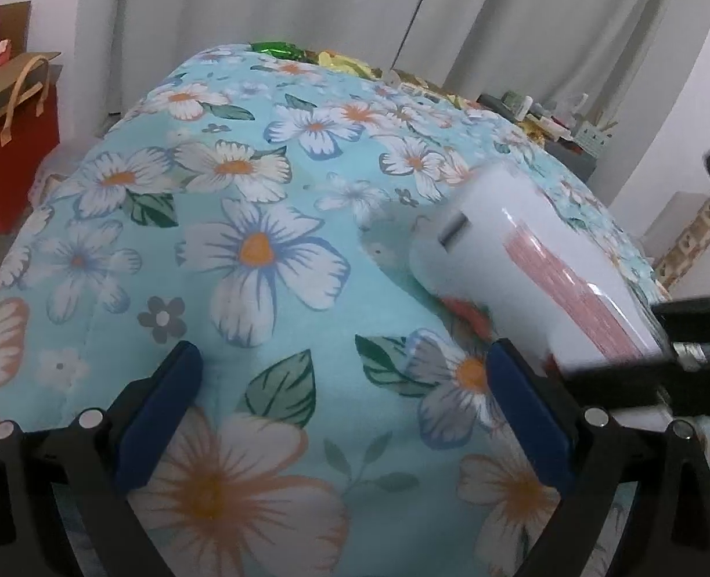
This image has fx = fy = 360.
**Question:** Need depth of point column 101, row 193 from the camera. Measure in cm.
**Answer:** ~13.0cm

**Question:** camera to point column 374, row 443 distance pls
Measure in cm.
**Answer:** ~10.7cm

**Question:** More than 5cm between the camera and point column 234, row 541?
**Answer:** yes

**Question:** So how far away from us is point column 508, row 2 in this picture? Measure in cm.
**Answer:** ~81.9cm

